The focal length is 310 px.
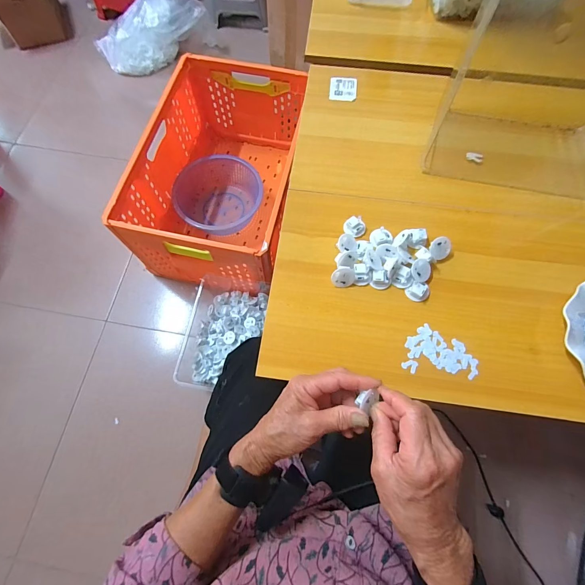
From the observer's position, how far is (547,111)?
1.881 feet

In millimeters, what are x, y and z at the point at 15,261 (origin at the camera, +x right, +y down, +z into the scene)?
(-897, -102, 1012)

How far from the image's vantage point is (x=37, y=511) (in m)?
0.792

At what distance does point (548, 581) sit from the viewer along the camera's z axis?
0.730 m

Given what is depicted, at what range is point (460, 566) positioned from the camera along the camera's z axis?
0.851 ft

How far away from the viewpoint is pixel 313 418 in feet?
1.054

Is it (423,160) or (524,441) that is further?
(524,441)

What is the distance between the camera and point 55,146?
1338 mm

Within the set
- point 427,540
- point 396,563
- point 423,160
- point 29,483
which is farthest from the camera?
point 29,483

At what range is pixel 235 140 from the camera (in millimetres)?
1161

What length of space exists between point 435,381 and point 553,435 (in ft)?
2.394

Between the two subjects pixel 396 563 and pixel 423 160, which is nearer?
pixel 396 563

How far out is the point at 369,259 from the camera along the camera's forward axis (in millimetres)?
441

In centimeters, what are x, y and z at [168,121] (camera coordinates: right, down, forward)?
(-35.4, -49.0, 89.9)

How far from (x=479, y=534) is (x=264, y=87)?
135.5 centimetres

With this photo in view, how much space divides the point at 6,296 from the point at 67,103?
96.3cm

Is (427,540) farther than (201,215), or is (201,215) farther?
(201,215)

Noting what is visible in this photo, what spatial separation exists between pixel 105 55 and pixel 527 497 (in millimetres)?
2039

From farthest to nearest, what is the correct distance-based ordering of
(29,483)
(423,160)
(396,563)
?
(29,483) > (423,160) > (396,563)

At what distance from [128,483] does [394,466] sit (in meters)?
0.809

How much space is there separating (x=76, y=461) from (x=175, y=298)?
1.670ft

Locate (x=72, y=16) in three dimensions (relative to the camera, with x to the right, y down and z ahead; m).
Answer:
(-0.974, -1.223, 1.397)

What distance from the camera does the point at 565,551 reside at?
0.757 meters
